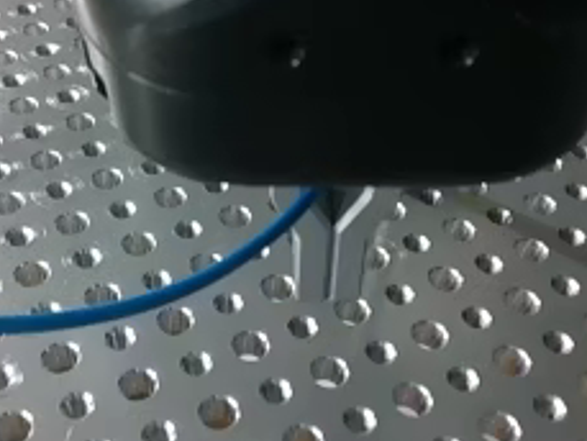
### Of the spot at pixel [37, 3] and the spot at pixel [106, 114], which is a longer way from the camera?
The spot at pixel [37, 3].

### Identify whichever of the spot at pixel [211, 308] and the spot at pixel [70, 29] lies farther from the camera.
The spot at pixel [70, 29].

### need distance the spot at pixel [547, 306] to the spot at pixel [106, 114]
Approx. 143 millimeters.

